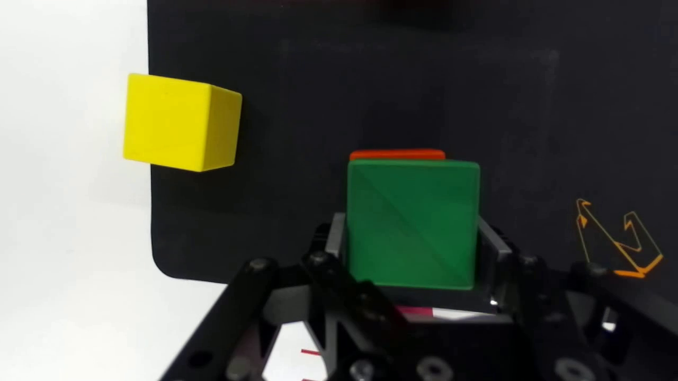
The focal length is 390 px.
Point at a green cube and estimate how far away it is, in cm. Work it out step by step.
Pixel: (413, 212)
Endpoints: (347, 221), (477, 225)
Apparent size = √((477 - 347)² + (225 - 221)²) = 130 px
Actual size ≈ 5.1 cm
Distance from the camera = focal length · actual size / apparent size = 390 · 5.1 / 130 = 15.3 cm
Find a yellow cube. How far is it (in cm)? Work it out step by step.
Pixel: (167, 122)
Endpoints: (125, 116), (238, 132)
Apparent size = √((238 - 125)² + (132 - 116)²) = 114 px
Actual size ≈ 6.6 cm
Distance from the camera = focal length · actual size / apparent size = 390 · 6.6 / 114 = 22.6 cm
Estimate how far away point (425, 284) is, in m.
0.155
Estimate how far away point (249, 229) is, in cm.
27.7
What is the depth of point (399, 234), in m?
0.154
